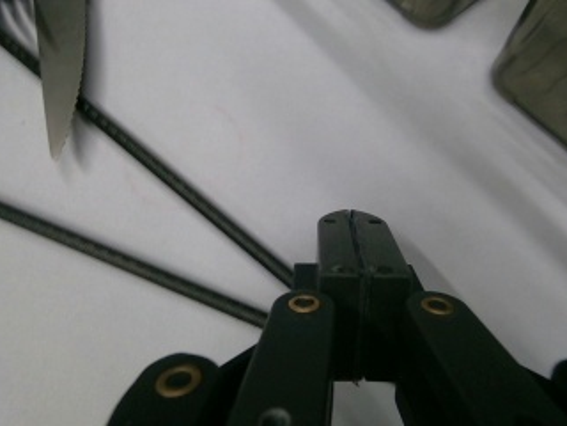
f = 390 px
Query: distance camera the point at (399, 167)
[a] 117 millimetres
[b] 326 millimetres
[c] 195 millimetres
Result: a
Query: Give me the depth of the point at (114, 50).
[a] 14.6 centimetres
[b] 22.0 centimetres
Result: a
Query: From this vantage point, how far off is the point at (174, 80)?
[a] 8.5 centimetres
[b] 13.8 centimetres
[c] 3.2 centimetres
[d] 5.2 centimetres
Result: b
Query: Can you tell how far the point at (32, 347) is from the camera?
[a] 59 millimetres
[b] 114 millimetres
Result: b
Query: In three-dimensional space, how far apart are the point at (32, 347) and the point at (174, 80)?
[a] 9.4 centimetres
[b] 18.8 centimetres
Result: a
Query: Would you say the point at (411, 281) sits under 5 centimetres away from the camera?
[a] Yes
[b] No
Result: b
